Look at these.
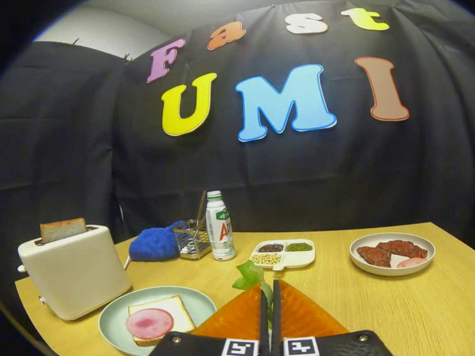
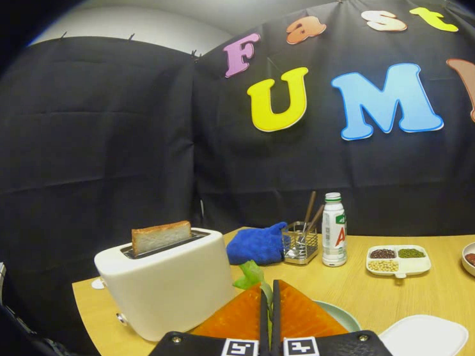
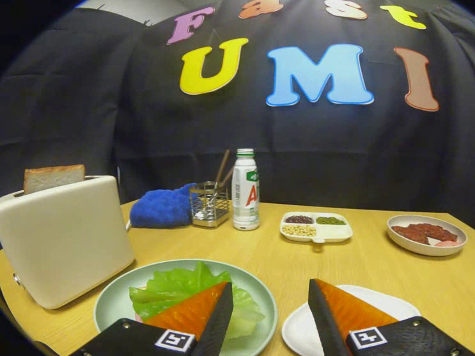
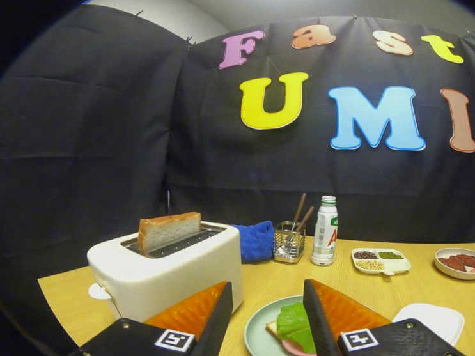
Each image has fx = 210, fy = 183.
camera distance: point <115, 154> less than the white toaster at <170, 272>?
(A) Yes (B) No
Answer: B
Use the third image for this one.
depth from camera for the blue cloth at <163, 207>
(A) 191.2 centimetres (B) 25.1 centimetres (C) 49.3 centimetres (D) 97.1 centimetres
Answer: C
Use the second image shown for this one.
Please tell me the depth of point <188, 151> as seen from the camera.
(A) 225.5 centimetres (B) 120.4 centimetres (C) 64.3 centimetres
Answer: B
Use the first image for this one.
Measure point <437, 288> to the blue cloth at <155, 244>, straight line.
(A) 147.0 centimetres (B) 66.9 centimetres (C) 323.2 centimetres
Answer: B
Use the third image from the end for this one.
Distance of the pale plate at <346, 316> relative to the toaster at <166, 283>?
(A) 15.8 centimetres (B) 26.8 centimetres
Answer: B
